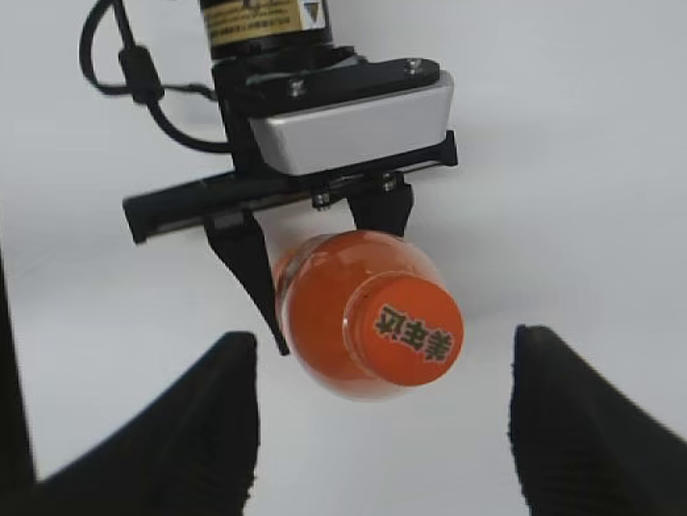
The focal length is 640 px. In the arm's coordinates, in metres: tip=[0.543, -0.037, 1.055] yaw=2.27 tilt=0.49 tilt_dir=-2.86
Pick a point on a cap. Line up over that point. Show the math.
Cap: pixel (406, 325)
Where the gripper would land: (338, 338)
Error right in the picture ≈ 0.017 m
Error up in the picture ≈ 0.004 m
Picture right, in the arm's axes = (cos(yaw), sin(yaw)) = (cos(2.27), sin(2.27)) = (-0.644, 0.765)
Picture up, in the arm's axes = (-sin(yaw), cos(yaw)) = (-0.765, -0.644)
Move = error right * picture right + error up * picture up = 0.017 * (-0.644, 0.765) + 0.004 * (-0.765, -0.644) = (-0.014, 0.010) m
Goal = tip + move = (0.543, -0.037) + (-0.014, 0.010) = (0.529, -0.027) m
Length of the move = sqrt((-0.014)^2 + 0.010^2) = 0.017 m
Lined up before the move (within 0.02 m)? 0.017 < 0.02, so yes
